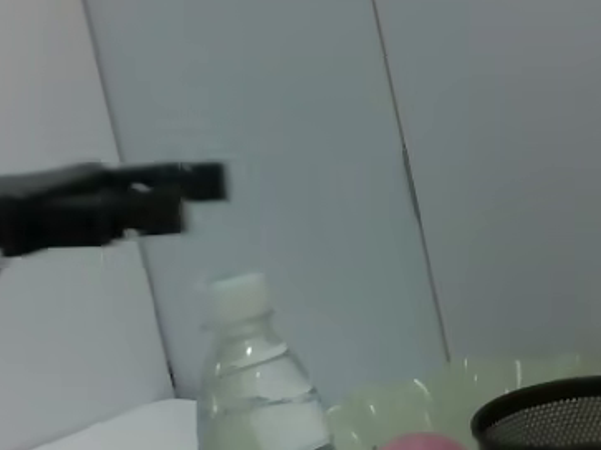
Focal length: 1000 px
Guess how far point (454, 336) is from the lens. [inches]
Point (454, 336) sits about 27.6 inches away.

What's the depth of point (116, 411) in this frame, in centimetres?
Around 98.6 centimetres.

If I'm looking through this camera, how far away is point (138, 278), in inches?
About 39.7 inches.

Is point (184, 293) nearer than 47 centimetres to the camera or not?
No.

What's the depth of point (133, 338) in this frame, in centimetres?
It's about 100.1 centimetres away.

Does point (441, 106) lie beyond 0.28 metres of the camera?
Yes.

